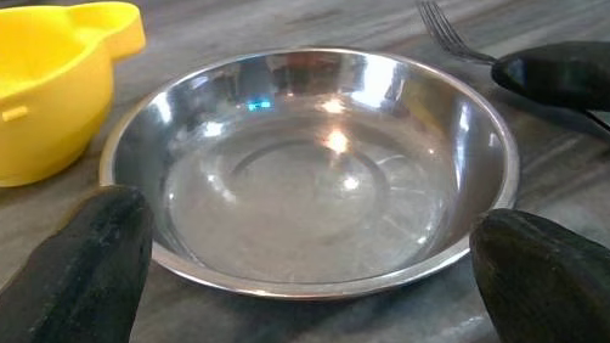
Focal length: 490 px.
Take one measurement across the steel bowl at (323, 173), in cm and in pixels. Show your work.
True size ≈ 15.1 cm
Edge pixels: (101, 173), (518, 173)
Apparent size = 518 − 101 = 417 px
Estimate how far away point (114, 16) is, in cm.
24.5
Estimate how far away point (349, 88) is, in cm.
24.7
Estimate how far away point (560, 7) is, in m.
0.36
